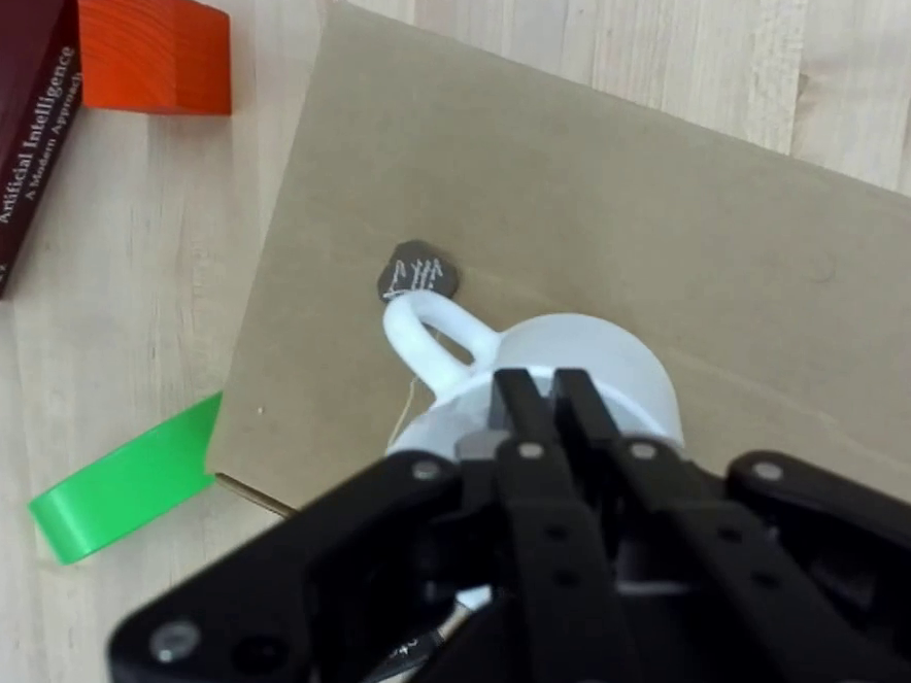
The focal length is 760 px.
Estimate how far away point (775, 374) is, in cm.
26.5
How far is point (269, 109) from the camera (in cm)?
39.0
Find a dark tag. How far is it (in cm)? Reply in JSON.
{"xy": [416, 271], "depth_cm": 29.0}
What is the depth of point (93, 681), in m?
0.08
